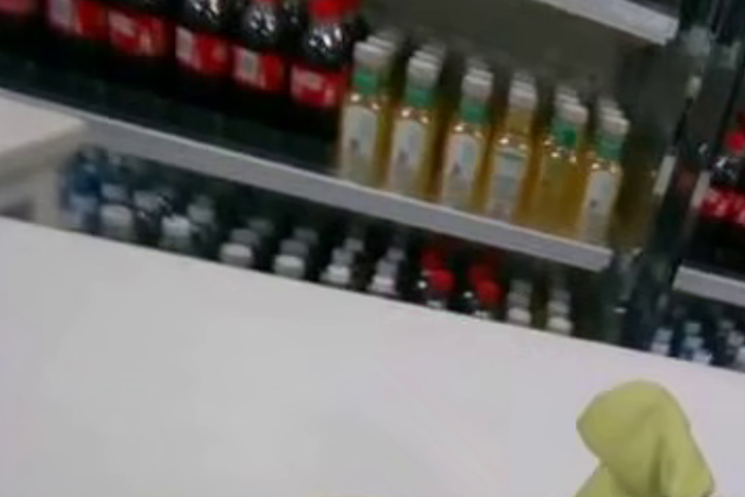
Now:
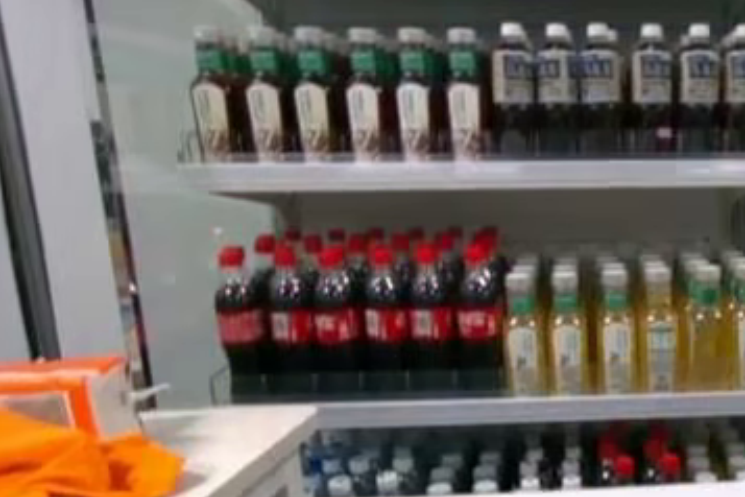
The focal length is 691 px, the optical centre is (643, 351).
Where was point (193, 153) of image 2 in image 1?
out of view
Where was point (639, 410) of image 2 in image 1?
[472, 231]
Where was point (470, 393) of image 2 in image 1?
[290, 160]
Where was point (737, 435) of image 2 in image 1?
[564, 283]
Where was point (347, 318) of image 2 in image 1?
[152, 29]
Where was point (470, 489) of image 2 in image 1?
[273, 262]
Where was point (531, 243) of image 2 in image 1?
[400, 18]
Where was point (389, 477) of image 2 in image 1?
[179, 222]
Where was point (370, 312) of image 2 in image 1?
[183, 31]
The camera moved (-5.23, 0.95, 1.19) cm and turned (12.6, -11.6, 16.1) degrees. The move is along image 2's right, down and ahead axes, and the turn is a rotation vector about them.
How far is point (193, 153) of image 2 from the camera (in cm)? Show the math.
Same point in image 1: out of view, so can't triangulate
Estimated depth ≈ 101.0 cm
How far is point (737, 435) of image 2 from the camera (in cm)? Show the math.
Same point in image 1: (564, 283)
Lens distortion: small
Corrected for the turn = (564, 283) rotated by (-12.6, 11.6, -16.1) degrees = (709, 439)
Disparity in x = 709 − 737 = -28 px
Pixels from centre = 709 − 643 = 66 px
Depth = (focal length × move right − pixels from centre × move ahead) ÷ disparity = (691 × (-5.23) − 66 × 1.19) ÷ (-28) = (-3613.93 − 78.54) ÷ (-28) = -3692.47 ÷ (-28) = 131.9 cm
